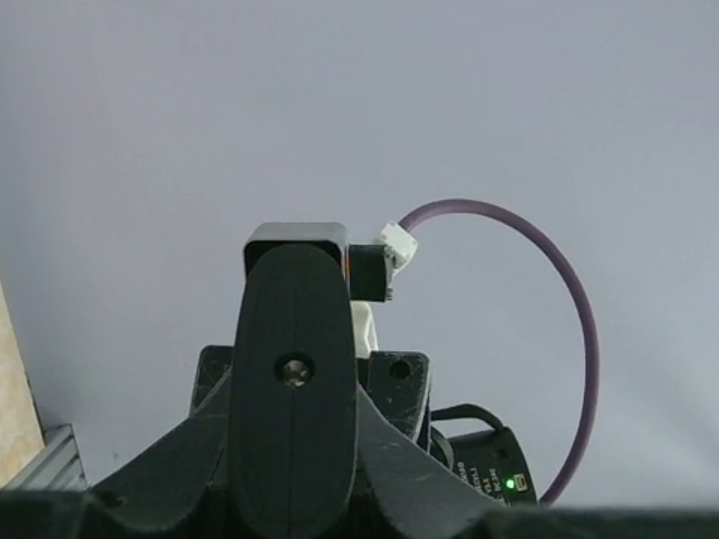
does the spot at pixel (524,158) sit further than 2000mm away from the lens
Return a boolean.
False

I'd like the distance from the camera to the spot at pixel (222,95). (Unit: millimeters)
789mm.

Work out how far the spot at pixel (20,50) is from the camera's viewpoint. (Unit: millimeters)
763mm.

